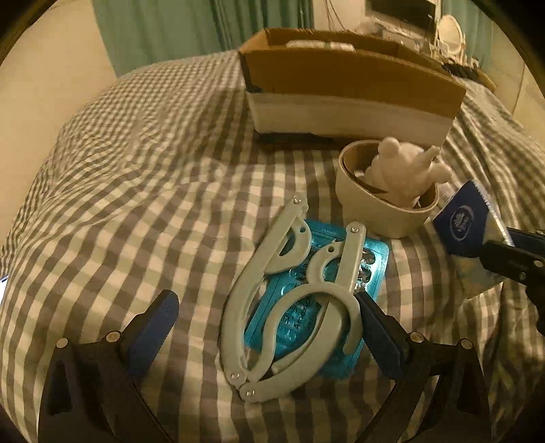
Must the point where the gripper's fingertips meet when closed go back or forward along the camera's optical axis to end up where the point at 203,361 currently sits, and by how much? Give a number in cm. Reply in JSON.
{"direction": "back", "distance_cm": 2.5}

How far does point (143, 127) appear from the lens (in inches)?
10.73

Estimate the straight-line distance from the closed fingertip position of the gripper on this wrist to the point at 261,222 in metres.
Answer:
0.05

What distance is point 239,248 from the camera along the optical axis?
0.15 meters

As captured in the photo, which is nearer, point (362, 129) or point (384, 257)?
point (384, 257)

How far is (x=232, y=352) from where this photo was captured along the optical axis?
0.349 feet

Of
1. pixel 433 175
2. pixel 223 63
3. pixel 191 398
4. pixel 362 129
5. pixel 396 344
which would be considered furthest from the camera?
pixel 223 63

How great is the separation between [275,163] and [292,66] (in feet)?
0.32

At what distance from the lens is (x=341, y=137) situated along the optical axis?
19.2 cm

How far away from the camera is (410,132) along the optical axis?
0.537 ft

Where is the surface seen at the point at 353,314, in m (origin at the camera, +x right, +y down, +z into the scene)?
(0.047, 0.043, 0.099)

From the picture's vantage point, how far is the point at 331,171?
0.604ft

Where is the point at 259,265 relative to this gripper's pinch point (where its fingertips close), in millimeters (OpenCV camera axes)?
(-3, -15, 2)

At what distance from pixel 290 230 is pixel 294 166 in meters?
0.08

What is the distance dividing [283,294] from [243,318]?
2.8 cm

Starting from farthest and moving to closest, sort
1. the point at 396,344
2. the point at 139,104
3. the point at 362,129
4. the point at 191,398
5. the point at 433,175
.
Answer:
the point at 139,104 > the point at 362,129 > the point at 433,175 > the point at 191,398 > the point at 396,344

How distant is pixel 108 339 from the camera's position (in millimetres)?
60

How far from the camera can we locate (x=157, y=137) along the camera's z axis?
249 mm

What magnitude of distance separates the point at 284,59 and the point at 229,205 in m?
0.14

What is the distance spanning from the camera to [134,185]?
0.19 meters

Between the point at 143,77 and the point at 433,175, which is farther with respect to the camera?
the point at 143,77

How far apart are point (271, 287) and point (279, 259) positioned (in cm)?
1.9

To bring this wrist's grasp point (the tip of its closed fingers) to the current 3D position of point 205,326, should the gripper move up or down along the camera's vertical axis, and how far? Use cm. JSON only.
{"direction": "down", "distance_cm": 2.4}

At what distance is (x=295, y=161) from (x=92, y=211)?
7.89 inches

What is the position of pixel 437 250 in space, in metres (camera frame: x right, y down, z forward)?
(0.142, 0.014, 0.129)

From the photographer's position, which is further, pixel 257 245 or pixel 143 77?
pixel 143 77

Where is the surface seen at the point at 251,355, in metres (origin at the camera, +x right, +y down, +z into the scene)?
(-0.008, 0.072, 0.110)
